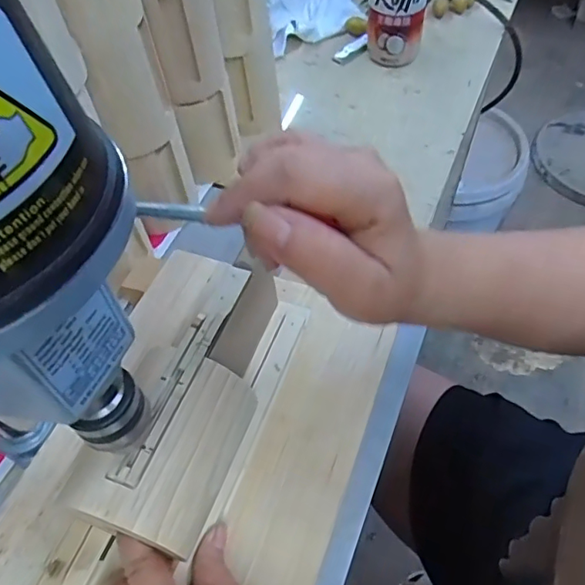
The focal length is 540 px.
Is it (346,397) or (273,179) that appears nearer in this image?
(273,179)

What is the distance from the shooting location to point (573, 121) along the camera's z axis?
1578 mm

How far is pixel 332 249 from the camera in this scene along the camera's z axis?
0.197 m

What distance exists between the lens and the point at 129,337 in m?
0.219

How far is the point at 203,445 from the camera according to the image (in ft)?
1.014

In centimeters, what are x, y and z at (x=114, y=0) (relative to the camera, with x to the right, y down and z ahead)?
(-12.2, -20.2, 37.6)

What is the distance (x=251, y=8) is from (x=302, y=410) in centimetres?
38.1

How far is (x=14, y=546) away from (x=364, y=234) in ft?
1.021

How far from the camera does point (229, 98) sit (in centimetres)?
53.6

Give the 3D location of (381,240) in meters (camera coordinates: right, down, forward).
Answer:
(0.034, -0.020, 0.204)

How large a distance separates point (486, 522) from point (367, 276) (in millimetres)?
347

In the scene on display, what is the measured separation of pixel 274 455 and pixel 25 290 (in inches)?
11.16

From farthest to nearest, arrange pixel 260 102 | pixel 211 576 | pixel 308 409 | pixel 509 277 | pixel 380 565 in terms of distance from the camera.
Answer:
pixel 380 565 → pixel 260 102 → pixel 308 409 → pixel 211 576 → pixel 509 277

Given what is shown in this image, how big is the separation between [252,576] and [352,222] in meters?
0.243

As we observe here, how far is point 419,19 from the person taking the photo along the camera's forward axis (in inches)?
24.52

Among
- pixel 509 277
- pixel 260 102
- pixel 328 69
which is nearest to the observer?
pixel 509 277

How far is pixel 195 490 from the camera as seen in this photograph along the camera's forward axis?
0.299 m

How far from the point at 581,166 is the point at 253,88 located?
1.235 metres

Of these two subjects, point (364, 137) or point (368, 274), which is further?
point (364, 137)

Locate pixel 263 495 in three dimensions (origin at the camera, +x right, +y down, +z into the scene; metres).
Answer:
(-0.019, 0.137, 0.367)

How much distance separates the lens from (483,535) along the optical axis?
44.5cm

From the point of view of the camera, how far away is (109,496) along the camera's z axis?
0.278 metres

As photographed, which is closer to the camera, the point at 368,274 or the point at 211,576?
the point at 368,274
